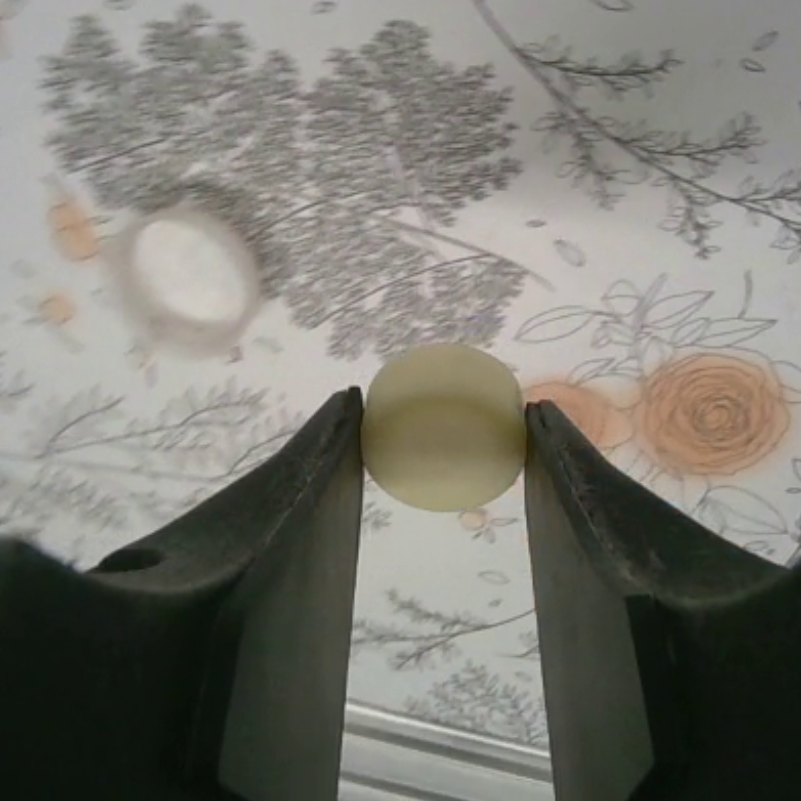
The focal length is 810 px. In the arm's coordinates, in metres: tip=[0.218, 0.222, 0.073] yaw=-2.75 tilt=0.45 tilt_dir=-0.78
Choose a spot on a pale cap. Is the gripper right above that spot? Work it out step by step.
Pale cap: pixel (443, 420)
Spot straight below the gripper: (445, 411)
Offset right in the picture ≈ 0.002 m
Offset up in the picture ≈ 0.007 m
Picture right, in the arm's axes = (cos(yaw), sin(yaw)) = (cos(-2.75), sin(-2.75)) = (-0.924, -0.382)
Picture up, in the arm's axes = (-sin(yaw), cos(yaw)) = (0.382, -0.924)
Move = offset right × picture right + offset up × picture up = 0.002 × (-0.924, -0.382) + 0.007 × (0.382, -0.924) = (0.001, -0.007) m
New position = tip + move = (0.218, 0.222) + (0.001, -0.007) = (0.219, 0.215) m
Length of the move = √(0.001² + (-0.007)²) = 0.007 m
Lined up (within 0.02 m)? 0.007 < 0.02, so yes
